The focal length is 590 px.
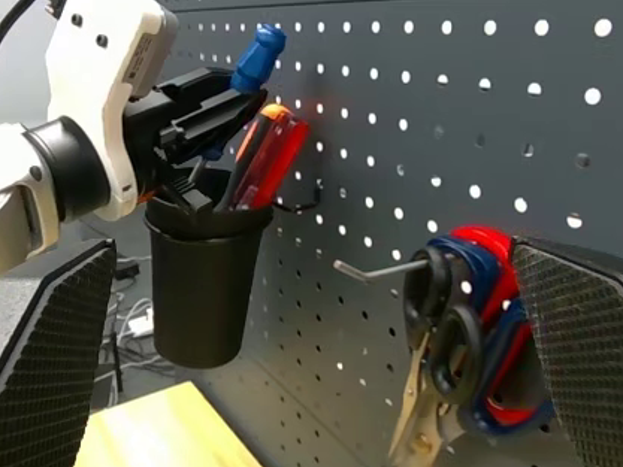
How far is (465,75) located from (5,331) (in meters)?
0.224

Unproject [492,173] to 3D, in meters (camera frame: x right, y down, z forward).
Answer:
(0.075, -0.025, 0.251)

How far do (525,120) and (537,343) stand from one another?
14.9cm

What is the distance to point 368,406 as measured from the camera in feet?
1.229

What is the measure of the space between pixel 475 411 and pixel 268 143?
6.89 inches

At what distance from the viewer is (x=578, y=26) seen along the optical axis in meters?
0.207

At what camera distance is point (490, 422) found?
25.9cm

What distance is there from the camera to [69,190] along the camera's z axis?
25.0 centimetres

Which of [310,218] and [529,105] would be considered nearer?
[529,105]

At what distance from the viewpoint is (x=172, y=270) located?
0.347 meters

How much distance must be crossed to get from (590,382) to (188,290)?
0.286 meters

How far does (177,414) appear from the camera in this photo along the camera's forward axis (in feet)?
2.029

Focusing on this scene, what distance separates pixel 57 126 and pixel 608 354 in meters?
0.236

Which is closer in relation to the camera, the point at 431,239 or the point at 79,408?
the point at 79,408

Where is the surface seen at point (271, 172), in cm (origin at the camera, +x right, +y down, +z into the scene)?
(-2.4, -3.5, 33.7)

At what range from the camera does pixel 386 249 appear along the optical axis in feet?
1.055

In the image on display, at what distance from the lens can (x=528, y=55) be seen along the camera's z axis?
0.738 ft

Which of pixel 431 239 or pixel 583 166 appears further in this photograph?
pixel 431 239

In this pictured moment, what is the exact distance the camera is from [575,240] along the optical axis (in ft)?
0.745

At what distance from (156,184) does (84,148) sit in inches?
1.82

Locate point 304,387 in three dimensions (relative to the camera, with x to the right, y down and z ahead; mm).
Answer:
(-6, 115, 446)

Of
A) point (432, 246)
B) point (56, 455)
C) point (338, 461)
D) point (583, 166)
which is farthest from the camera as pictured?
point (338, 461)

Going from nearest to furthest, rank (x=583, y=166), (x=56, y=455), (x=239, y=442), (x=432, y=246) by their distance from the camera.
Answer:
1. (x=56, y=455)
2. (x=583, y=166)
3. (x=432, y=246)
4. (x=239, y=442)
